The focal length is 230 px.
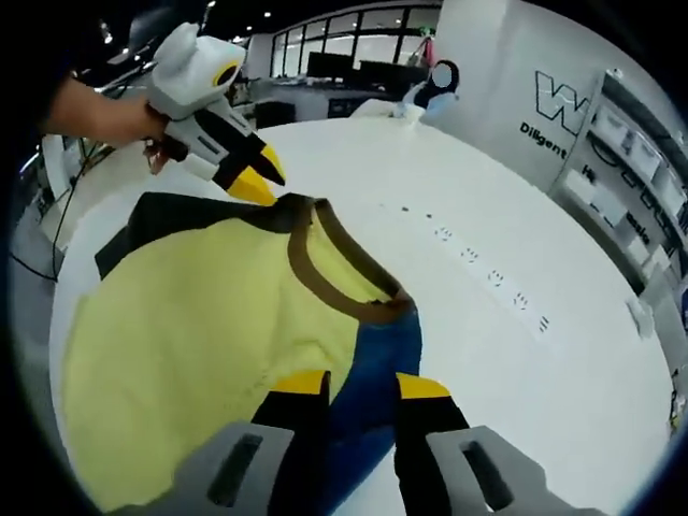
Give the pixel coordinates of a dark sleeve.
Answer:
(161, 215)

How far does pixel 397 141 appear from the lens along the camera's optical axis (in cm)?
49.7

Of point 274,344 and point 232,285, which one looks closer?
point 274,344

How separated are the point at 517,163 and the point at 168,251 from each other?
8.363 ft

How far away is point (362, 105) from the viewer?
1.507m

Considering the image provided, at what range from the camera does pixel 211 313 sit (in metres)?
0.153

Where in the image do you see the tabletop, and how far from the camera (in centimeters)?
(517, 355), 16.4 centimeters

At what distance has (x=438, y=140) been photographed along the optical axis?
0.598 m

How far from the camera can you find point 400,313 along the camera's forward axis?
16.4 cm

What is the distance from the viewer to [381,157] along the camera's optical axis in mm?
400

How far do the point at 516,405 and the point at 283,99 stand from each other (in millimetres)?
2834

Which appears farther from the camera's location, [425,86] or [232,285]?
[425,86]

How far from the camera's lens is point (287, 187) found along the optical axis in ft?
0.948

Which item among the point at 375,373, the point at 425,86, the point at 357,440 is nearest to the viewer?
the point at 357,440

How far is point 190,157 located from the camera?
0.426 ft

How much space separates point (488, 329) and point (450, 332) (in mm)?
43

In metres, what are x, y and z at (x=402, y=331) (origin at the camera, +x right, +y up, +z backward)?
(0.033, -0.044, -0.154)

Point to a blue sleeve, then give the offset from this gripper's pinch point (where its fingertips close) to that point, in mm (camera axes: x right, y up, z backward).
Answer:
[376,367], offset (2, -7, -6)

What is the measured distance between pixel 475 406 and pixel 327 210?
22.3 cm

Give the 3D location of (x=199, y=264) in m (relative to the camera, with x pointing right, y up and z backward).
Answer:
(-0.146, 0.004, -0.176)
